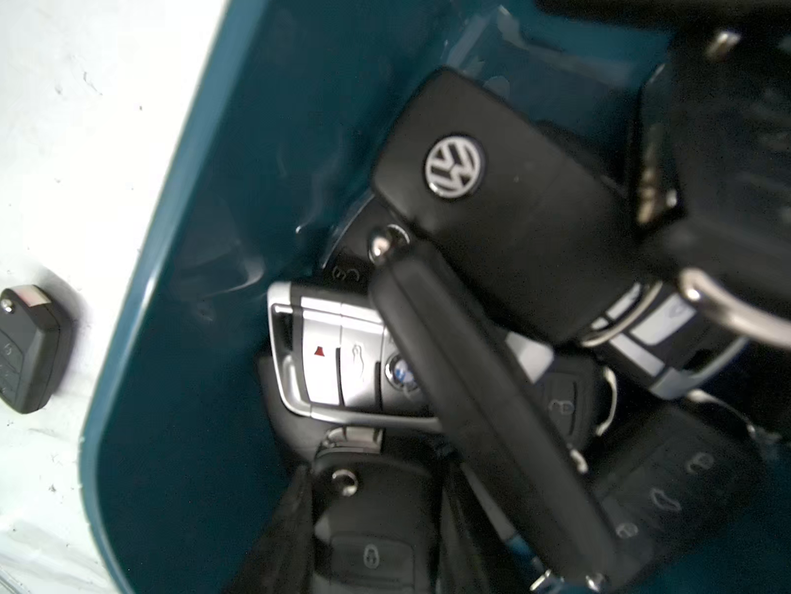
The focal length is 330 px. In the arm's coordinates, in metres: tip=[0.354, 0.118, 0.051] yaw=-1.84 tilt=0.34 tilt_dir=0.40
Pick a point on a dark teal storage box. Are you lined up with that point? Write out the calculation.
Dark teal storage box: at (177, 541)
Spot straight below the gripper: (375, 486)
Error right in the picture ≈ -0.059 m
Error up in the picture ≈ -0.019 m
Picture right, in the arm's axes = (cos(yaw), sin(yaw)) = (cos(-1.84), sin(-1.84)) = (-0.266, -0.964)
Picture up, in the arm's axes = (-sin(yaw), cos(yaw)) = (0.964, -0.266)
Move = error right × picture right + error up × picture up = -0.059 × (-0.266, -0.964) + (-0.019) × (0.964, -0.266) = (-0.003, 0.062) m
Goal = tip + move = (0.354, 0.118) + (-0.003, 0.062) = (0.351, 0.180) m
Distance to move = √((-0.003)² + 0.062²) = 0.062 m
Lined up (within 0.02 m)? 0.062 ≥ 0.02, so no
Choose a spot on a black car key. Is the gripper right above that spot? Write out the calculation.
Black car key: at (28, 341)
Spot straight below the gripper: (375, 486)
Error right in the picture ≈ -0.172 m
Error up in the picture ≈ 0.019 m
Picture right, in the arm's axes = (cos(yaw), sin(yaw)) = (cos(-1.84), sin(-1.84)) = (-0.266, -0.964)
Picture up, in the arm's axes = (-sin(yaw), cos(yaw)) = (0.964, -0.266)
Move = error right × picture right + error up × picture up = -0.172 × (-0.266, -0.964) + 0.019 × (0.964, -0.266) = (0.064, 0.161) m
Goal = tip + move = (0.354, 0.118) + (0.064, 0.161) = (0.418, 0.279) m
Distance to move = √(0.064² + 0.161²) = 0.173 m
Lined up (within 0.02 m)? 0.173 ≥ 0.02, so no
